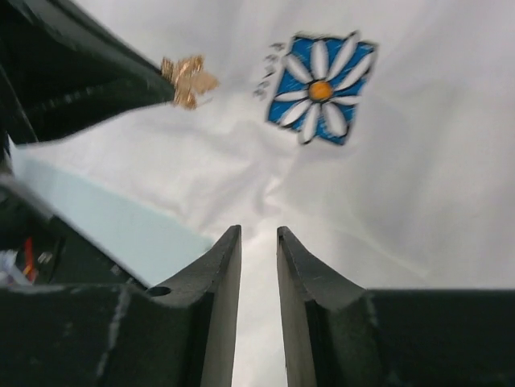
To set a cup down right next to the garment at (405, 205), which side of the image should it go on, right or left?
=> right
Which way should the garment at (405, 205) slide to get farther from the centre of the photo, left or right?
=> right
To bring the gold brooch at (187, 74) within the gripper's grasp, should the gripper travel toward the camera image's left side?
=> yes
